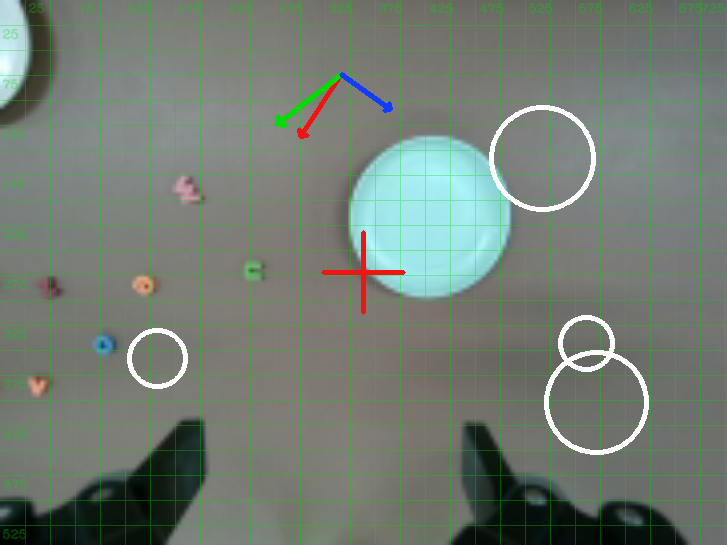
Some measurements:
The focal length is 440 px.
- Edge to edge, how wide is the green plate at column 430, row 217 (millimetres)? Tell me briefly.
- The green plate at column 430, row 217 measures 198 mm across.
